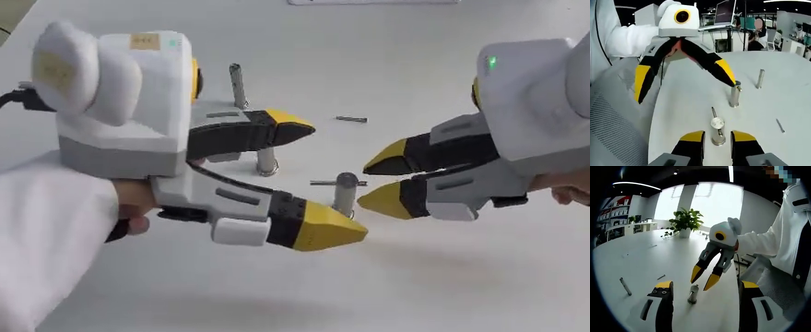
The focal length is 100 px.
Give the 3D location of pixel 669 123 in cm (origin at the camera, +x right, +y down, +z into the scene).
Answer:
(-7.5, 9.2, 20.7)

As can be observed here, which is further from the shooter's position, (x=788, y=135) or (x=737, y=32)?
(x=737, y=32)

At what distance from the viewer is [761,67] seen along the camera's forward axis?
0.39m

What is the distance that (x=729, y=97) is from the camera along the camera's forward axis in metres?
0.25

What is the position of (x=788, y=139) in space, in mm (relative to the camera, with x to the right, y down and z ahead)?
(176, 114, 115)

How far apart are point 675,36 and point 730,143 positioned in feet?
0.73

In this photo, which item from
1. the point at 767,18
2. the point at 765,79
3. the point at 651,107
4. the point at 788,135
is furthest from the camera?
the point at 767,18

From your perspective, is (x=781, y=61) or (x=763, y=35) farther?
(x=763, y=35)

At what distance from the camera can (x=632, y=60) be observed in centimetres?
26.4

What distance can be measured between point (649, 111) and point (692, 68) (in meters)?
0.26

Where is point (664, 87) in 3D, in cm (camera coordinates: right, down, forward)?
(-12.8, 1.6, 33.7)

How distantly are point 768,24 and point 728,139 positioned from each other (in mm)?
5738

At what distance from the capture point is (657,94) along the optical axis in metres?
0.32

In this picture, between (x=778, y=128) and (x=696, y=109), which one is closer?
(x=778, y=128)

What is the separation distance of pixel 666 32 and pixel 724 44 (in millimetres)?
2502

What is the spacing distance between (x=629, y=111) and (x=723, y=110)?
242 mm

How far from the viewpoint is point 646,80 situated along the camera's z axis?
0.11m

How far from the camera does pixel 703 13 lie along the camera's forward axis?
387.3 cm

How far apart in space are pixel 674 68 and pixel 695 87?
0.690ft

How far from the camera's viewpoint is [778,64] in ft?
1.33

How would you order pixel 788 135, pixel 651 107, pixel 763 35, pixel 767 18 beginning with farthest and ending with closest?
pixel 767 18
pixel 763 35
pixel 651 107
pixel 788 135

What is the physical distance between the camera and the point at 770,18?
3.28 metres

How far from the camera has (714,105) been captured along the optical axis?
0.780ft
